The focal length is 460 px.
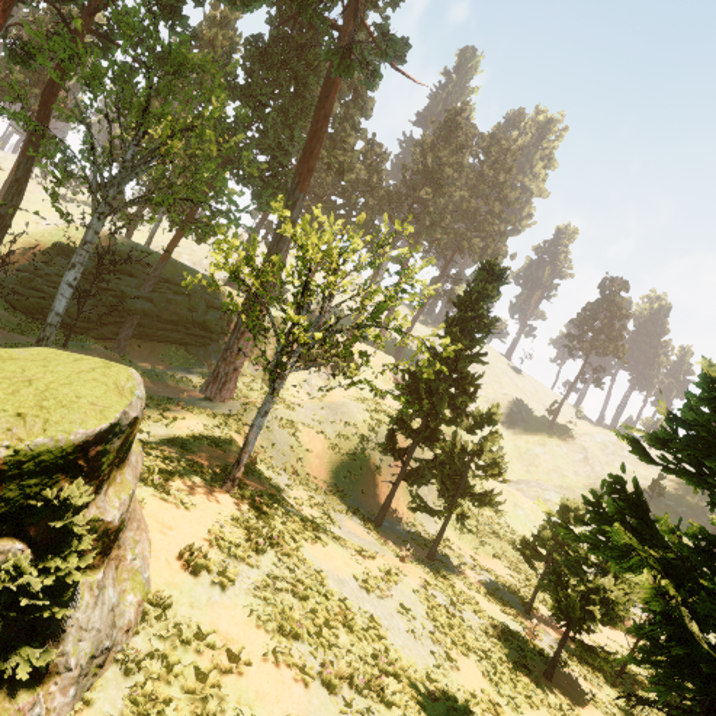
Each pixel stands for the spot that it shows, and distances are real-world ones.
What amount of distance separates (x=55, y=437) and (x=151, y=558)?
5.56 meters

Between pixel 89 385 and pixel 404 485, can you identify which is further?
pixel 404 485

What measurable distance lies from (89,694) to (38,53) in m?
24.1

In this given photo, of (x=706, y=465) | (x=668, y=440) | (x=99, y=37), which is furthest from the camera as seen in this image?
(x=99, y=37)

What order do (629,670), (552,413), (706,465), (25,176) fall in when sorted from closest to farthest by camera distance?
(706,465)
(629,670)
(25,176)
(552,413)

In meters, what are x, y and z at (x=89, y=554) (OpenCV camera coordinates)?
(-4.15, 3.02, 7.03)

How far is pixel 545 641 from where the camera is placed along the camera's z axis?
68.1 feet

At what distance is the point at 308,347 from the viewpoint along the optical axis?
50.3 feet

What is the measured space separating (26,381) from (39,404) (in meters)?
0.72

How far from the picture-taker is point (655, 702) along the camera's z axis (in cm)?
849

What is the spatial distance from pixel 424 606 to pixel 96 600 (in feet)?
38.7

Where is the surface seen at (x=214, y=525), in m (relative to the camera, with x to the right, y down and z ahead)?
(-3.92, 4.53, 12.51)

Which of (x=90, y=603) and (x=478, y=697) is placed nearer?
(x=90, y=603)

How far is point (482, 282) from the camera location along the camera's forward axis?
1013 inches

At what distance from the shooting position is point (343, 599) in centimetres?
1338

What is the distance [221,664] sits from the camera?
916cm

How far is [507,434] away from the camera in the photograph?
222ft

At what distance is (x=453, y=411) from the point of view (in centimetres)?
2694

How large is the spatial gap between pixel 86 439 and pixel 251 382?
32.2 meters

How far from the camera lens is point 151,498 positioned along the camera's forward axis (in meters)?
12.2

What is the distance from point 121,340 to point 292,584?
27.4 meters

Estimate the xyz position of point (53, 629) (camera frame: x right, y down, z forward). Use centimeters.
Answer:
(-469, 417, 700)

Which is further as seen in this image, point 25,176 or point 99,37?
point 99,37
